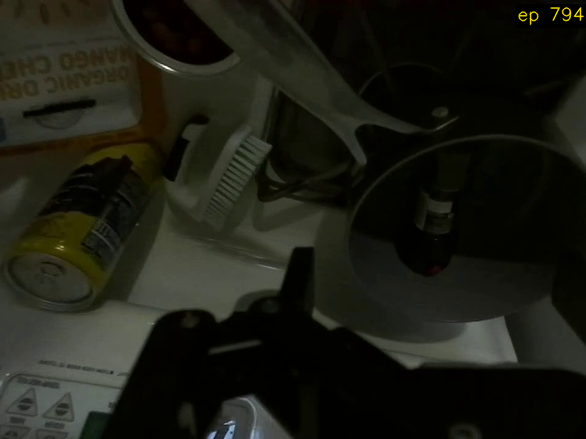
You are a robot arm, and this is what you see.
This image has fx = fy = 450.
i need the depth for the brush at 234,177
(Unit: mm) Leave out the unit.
355
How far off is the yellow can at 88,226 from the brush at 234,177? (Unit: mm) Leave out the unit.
110
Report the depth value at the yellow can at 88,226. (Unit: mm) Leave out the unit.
285
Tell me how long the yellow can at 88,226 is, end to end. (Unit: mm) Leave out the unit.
135
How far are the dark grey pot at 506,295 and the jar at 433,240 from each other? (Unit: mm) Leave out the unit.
77
